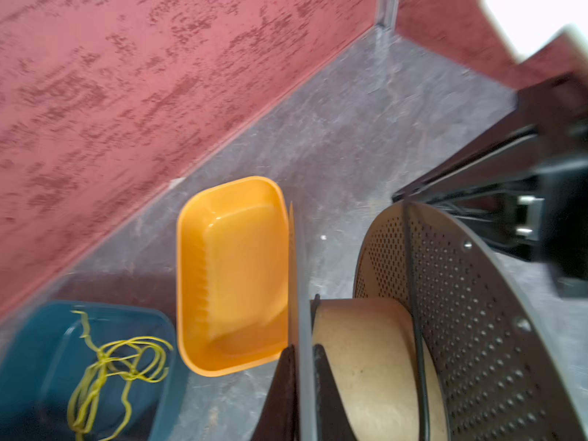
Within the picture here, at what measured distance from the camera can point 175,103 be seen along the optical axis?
42.7 cm

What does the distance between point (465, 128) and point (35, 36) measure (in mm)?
620

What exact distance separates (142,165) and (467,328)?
518mm

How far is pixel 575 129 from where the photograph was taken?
0.106 m

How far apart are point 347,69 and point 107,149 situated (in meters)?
0.490

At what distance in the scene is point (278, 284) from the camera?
38.3 cm

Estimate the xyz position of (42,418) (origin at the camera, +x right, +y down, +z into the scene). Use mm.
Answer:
(-346, 256, 355)

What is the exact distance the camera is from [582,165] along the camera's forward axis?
99 millimetres

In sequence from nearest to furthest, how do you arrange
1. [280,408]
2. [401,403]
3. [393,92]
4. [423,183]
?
1. [280,408]
2. [401,403]
3. [423,183]
4. [393,92]

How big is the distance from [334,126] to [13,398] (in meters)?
0.622

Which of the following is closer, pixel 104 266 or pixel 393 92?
pixel 104 266

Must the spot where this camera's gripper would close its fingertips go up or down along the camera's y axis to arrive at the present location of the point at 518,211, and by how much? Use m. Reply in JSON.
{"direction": "up", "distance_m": 0.055}

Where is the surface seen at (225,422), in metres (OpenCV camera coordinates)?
(-0.088, 0.245, 0.326)

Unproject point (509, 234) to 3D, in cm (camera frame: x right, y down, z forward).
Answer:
(12.1, 0.7, 13.5)

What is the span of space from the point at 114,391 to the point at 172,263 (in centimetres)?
17.8

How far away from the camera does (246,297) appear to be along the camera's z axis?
383 millimetres

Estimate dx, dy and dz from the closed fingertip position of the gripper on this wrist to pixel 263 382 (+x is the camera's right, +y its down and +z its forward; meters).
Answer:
(-0.043, 0.153, 0.242)

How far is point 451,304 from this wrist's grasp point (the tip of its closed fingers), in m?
0.064

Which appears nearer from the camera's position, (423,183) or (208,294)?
(423,183)

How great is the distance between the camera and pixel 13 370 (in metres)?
0.348

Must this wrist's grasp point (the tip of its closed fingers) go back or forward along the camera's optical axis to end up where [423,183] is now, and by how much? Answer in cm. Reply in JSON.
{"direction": "forward", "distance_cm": 5.7}

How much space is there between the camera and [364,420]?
0.099 metres

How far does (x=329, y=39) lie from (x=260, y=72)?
0.194 metres

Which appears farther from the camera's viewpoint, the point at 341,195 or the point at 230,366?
the point at 341,195

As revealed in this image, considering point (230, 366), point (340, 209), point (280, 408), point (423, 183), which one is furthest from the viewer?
point (340, 209)

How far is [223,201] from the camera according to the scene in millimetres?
414

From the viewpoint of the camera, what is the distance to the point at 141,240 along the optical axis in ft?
1.516
